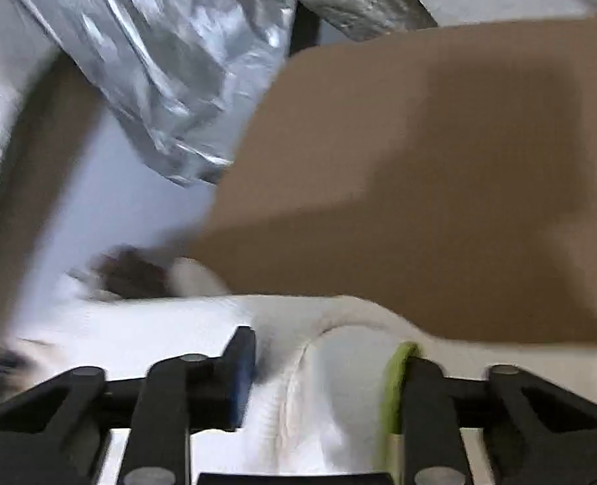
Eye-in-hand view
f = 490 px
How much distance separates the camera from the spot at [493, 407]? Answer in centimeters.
8.5 cm.
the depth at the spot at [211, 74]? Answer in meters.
0.874 m.
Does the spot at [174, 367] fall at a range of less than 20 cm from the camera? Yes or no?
Yes.
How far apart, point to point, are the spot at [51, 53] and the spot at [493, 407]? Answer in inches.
36.2 in.
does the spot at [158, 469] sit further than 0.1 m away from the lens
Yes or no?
No.
